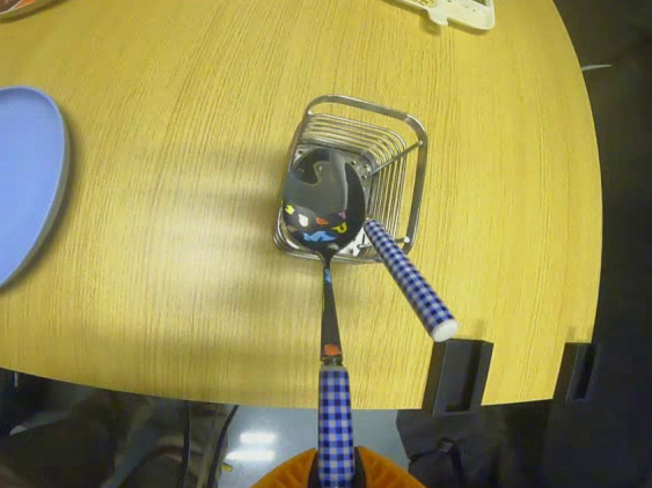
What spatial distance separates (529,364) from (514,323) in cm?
6.0

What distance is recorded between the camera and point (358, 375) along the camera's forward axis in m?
0.30

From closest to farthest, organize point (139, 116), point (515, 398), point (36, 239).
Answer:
point (36, 239) < point (139, 116) < point (515, 398)

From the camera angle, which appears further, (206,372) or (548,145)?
(548,145)

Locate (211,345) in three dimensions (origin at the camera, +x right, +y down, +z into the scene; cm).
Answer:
(-9.1, 8.8, 27.8)

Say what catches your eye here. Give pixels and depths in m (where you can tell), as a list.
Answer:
- wire cutlery holder [400, 152]
- wooden table [169, 105]: 0.287 m

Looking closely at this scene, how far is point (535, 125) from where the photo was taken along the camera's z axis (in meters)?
0.36

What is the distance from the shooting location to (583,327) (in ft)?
1.17

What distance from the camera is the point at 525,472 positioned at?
18.46 inches

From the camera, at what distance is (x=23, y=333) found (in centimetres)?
24.3

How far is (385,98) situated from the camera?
0.33 m

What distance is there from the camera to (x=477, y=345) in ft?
1.05

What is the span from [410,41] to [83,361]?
46.2cm

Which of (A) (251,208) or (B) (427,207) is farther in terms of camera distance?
(B) (427,207)

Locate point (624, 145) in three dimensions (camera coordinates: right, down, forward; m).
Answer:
(0.397, -0.179, 0.383)

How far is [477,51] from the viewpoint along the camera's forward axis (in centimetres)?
35.8

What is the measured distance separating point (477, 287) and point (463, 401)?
0.13 m

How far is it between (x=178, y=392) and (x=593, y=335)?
17.65 inches
